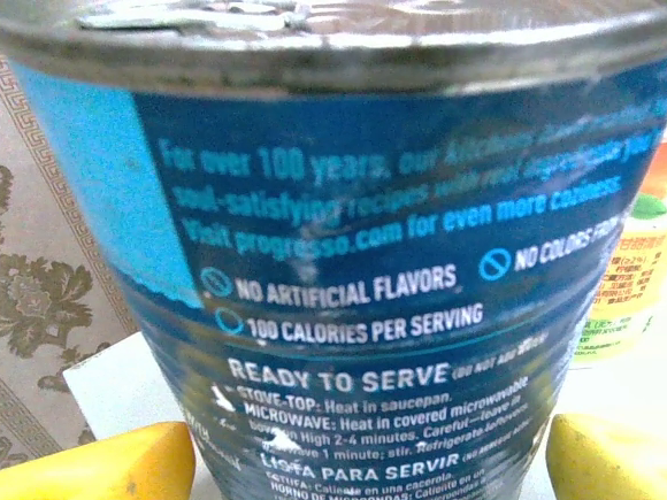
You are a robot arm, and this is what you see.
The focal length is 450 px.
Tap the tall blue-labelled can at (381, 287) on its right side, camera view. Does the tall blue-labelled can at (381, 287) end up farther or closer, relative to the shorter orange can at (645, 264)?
farther
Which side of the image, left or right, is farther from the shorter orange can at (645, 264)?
left
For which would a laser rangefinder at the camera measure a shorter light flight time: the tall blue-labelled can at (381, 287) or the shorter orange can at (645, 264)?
the tall blue-labelled can
